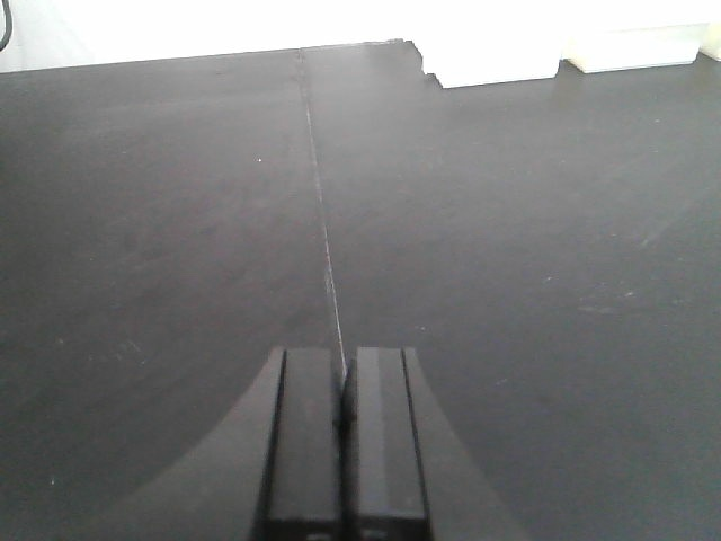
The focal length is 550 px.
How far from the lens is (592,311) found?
0.318 m

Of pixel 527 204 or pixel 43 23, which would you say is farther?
pixel 43 23

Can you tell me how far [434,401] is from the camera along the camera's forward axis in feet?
0.306

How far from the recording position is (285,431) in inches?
3.48

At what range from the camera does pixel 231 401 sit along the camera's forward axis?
27.8cm

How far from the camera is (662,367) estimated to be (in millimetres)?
284

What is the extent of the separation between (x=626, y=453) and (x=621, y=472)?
11 millimetres

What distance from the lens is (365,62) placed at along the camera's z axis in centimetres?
73.4

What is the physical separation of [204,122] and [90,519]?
0.432 meters

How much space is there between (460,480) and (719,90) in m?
0.647

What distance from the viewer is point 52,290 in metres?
0.358

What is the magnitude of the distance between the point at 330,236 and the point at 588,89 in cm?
36.8

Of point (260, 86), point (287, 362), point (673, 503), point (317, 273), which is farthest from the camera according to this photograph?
point (260, 86)

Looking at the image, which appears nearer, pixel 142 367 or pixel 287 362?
pixel 287 362

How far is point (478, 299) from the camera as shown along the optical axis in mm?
332

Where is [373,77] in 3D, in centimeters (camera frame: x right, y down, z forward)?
(3.1, -20.3, 67.0)

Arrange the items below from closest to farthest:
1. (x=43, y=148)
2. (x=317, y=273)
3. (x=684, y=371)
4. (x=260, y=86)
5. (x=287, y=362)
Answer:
1. (x=287, y=362)
2. (x=684, y=371)
3. (x=317, y=273)
4. (x=43, y=148)
5. (x=260, y=86)

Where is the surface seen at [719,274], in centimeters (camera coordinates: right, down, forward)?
(22.6, 1.8, 34.0)

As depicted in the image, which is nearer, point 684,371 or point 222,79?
point 684,371

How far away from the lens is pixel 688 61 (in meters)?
0.633

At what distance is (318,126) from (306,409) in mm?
492

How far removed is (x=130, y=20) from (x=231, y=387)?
0.615 meters

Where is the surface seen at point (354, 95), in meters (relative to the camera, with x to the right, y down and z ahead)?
(0.008, -0.169, 0.623)
